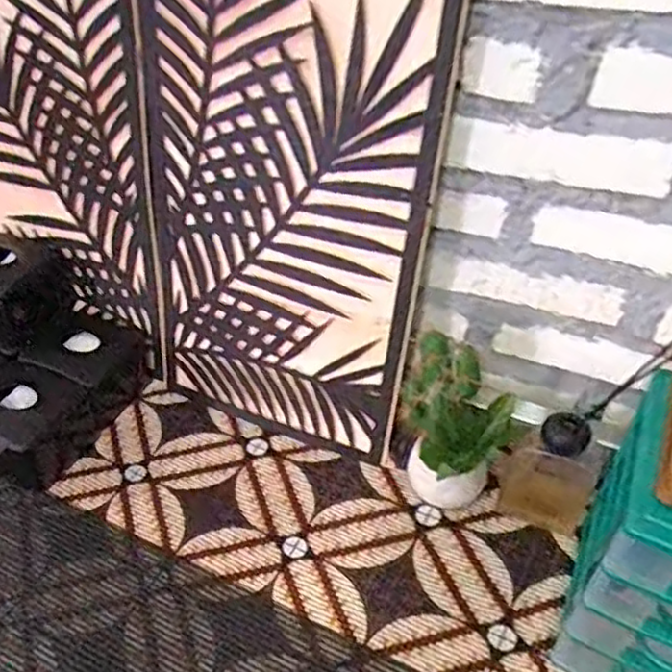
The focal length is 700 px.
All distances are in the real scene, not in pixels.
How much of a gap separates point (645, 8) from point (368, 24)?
197mm

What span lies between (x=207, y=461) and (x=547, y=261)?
1.409 ft

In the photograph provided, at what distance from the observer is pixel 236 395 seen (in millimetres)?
872

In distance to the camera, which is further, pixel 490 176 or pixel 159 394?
pixel 159 394

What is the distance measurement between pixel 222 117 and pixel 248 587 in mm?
473

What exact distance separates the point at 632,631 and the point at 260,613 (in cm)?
31.9

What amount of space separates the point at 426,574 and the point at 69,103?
639mm

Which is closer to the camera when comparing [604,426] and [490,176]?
[490,176]

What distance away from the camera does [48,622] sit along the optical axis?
63.8cm

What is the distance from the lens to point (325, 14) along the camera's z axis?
61.5 centimetres

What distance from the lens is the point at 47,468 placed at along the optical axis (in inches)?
31.25

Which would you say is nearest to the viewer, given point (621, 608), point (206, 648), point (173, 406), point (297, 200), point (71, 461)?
point (621, 608)

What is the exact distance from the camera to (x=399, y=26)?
0.60 metres

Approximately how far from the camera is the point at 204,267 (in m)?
0.80

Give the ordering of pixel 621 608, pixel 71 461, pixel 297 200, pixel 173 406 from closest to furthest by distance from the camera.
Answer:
pixel 621 608 < pixel 297 200 < pixel 71 461 < pixel 173 406

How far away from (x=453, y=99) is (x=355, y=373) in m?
0.30

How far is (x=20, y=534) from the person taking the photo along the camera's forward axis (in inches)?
28.23

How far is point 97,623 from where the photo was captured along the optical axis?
2.111ft

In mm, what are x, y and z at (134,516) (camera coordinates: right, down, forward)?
(-226, 203, 742)

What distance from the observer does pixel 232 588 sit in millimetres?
687

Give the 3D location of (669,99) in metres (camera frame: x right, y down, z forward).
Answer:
(0.242, -0.173, 0.591)

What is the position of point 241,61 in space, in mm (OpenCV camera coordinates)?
(-92, -254, 669)
